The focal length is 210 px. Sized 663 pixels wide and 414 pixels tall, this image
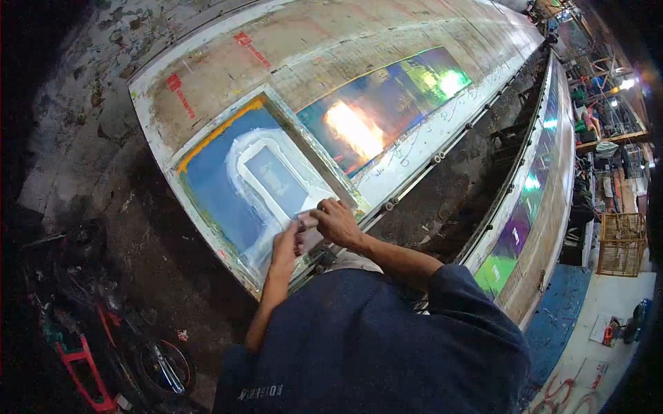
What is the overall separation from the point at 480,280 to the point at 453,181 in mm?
1100

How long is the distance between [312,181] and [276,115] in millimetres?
256

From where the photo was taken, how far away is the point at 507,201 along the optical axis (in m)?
0.878

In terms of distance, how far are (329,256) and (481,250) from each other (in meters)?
0.727

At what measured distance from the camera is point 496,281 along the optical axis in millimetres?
867

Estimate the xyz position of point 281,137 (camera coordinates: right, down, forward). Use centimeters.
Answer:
(-18.5, -24.5, 64.0)

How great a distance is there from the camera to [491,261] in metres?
0.857

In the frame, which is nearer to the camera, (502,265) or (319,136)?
(319,136)

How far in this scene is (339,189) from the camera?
67.9 centimetres

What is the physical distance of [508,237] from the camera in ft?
2.949

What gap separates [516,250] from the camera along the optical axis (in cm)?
92.0

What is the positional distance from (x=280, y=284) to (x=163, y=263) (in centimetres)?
131.8

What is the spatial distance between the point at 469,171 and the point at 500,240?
1.077 m

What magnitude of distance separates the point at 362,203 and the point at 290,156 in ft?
0.894

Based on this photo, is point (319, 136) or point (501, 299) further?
point (501, 299)

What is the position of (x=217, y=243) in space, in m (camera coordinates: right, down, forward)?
(-0.362, 0.092, 0.557)

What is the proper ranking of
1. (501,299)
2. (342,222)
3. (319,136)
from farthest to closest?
(501,299), (319,136), (342,222)

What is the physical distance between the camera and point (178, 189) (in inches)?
20.52

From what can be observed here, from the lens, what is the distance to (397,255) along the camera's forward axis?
0.469 m

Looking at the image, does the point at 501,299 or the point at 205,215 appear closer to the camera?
the point at 205,215

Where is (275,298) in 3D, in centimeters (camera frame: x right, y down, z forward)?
(-14.0, 18.9, 43.0)

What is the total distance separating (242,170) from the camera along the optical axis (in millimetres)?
608

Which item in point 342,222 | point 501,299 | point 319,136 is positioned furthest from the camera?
point 501,299
